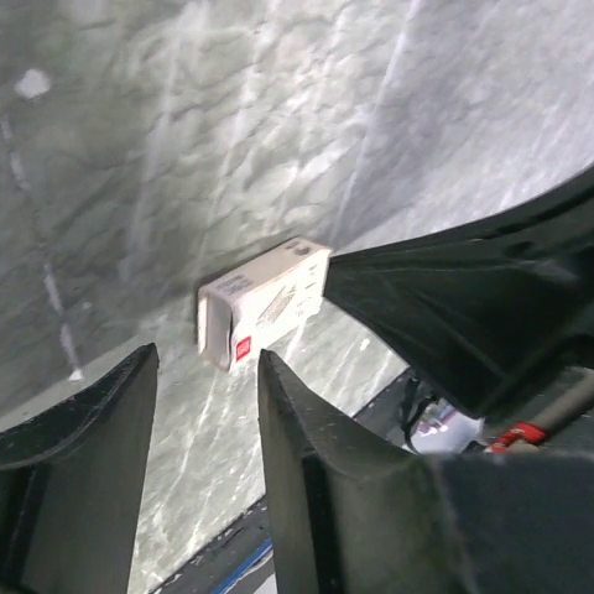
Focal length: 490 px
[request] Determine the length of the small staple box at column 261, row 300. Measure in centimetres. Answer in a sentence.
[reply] It measures roughly 5.9 cm.
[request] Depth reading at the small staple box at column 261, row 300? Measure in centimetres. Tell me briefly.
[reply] About 17.3 cm.
